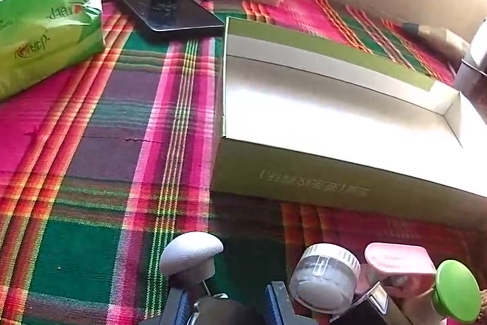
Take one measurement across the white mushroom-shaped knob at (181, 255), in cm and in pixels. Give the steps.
Actual size ~ 2.0 cm
Endpoints: (164, 249), (214, 267)
Size in the image = sqrt((214 - 164)**2 + (267 - 249)**2) = 53 px
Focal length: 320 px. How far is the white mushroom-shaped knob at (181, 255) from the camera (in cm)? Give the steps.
Distance = focal length * actual size / size in the image = 320 * 2.0 / 53 = 12.1 cm
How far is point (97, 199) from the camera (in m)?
0.149
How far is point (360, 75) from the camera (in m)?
0.251
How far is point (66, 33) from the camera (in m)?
0.179
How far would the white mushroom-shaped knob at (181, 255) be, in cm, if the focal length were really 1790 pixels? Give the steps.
Distance = focal length * actual size / size in the image = 1790 * 2.0 / 53 = 67.5 cm
